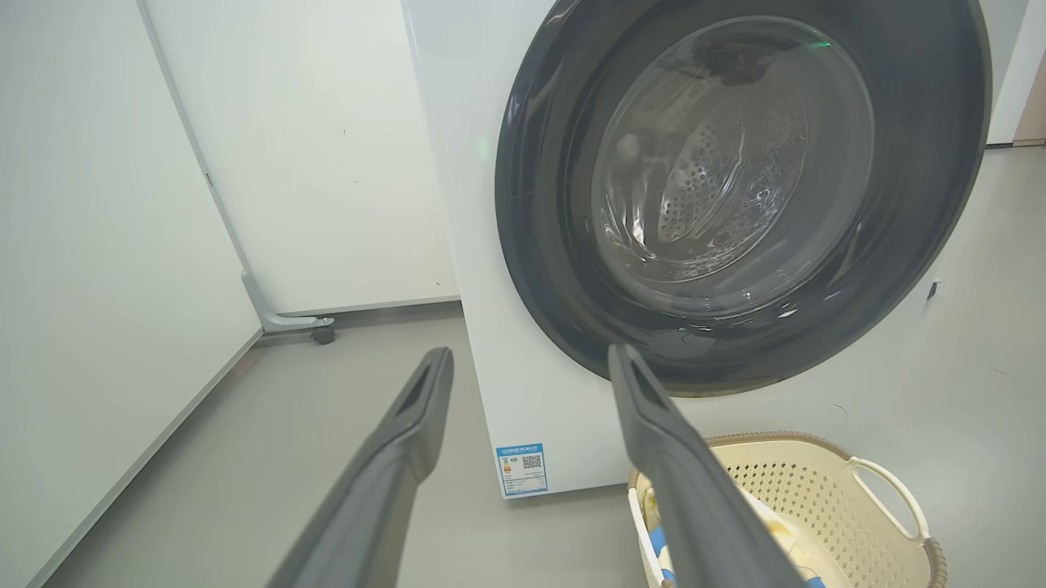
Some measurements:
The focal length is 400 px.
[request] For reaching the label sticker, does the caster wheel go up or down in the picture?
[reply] Down
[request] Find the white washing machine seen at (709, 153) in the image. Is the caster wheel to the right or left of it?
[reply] Left
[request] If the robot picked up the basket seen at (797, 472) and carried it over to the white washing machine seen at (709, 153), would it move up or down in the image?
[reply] Up
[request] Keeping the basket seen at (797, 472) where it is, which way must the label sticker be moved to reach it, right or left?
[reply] Right
